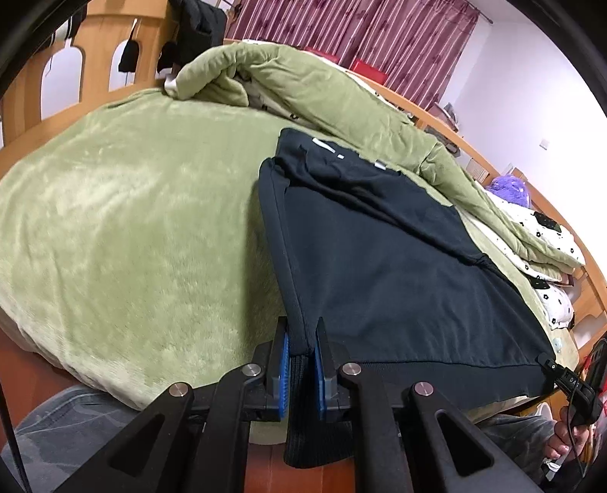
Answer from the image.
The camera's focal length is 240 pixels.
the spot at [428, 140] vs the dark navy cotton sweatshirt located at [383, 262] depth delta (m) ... 0.465
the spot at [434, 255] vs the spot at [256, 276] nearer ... spot at [256, 276]
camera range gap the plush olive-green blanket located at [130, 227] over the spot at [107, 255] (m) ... 0.030
